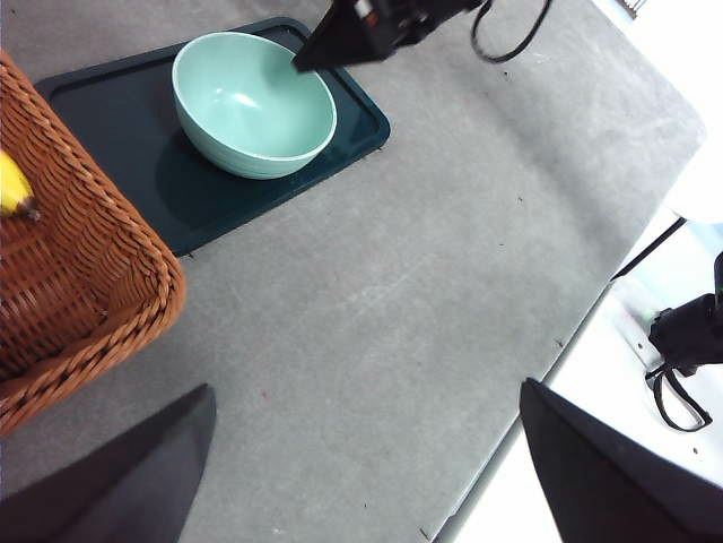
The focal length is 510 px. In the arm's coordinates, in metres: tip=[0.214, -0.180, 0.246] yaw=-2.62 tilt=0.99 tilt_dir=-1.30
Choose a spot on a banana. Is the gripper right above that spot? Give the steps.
Banana: pixel (18, 200)
Spot straight below the gripper: (235, 523)
Error right in the image ≈ -0.151 m
Error up in the image ≈ 0.149 m
Image right, in the arm's axes = (cos(yaw), sin(yaw)) = (cos(-2.62), sin(-2.62)) = (-0.867, -0.498)
Image up, in the arm's axes = (-sin(yaw), cos(yaw)) = (0.498, -0.867)
Move = error right × image right + error up × image up = -0.151 × (-0.867, -0.498) + 0.149 × (0.498, -0.867) = (0.205, -0.054) m
Goal = tip + move = (0.214, -0.180) + (0.205, -0.054) = (0.419, -0.234) m
Length of the move = √(0.205² + (-0.054)²) = 0.212 m
Lined up (within 0.02 m)? 0.212 ≥ 0.02, so no
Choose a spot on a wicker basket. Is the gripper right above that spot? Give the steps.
Wicker basket: pixel (94, 285)
Spot straight below the gripper: (235, 523)
Error right in the image ≈ -0.107 m
Error up in the image ≈ 0.123 m
Image right, in the arm's axes = (cos(yaw), sin(yaw)) = (cos(-2.62), sin(-2.62)) = (-0.867, -0.498)
Image up, in the arm's axes = (-sin(yaw), cos(yaw)) = (0.498, -0.867)
Move = error right × image right + error up × image up = -0.107 × (-0.867, -0.498) + 0.123 × (0.498, -0.867) = (0.154, -0.053) m
Goal = tip + move = (0.214, -0.180) + (0.154, -0.053) = (0.368, -0.233) m
Length of the move = √(0.154² + (-0.053)²) = 0.163 m
Lined up (within 0.02 m)? 0.163 ≥ 0.02, so no
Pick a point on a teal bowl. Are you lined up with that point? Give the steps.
Teal bowl: pixel (260, 118)
Spot straight below the gripper: (235, 523)
Error right in the image ≈ -0.028 m (measured parallel to the ground, though from here the point appears right of the landing spot)
Error up in the image ≈ 0.305 m
Image right, in the arm's axes = (cos(yaw), sin(yaw)) = (cos(-2.62), sin(-2.62)) = (-0.867, -0.498)
Image up, in the arm's axes = (-sin(yaw), cos(yaw)) = (0.498, -0.867)
Move = error right × image right + error up × image up = -0.028 × (-0.867, -0.498) + 0.305 × (0.498, -0.867) = (0.176, -0.250) m
Goal = tip + move = (0.214, -0.180) + (0.176, -0.250) = (0.390, -0.430) m
Length of the move = √(0.176² + (-0.250)²) = 0.306 m
Lined up (within 0.02 m)? 0.306 ≥ 0.02, so no
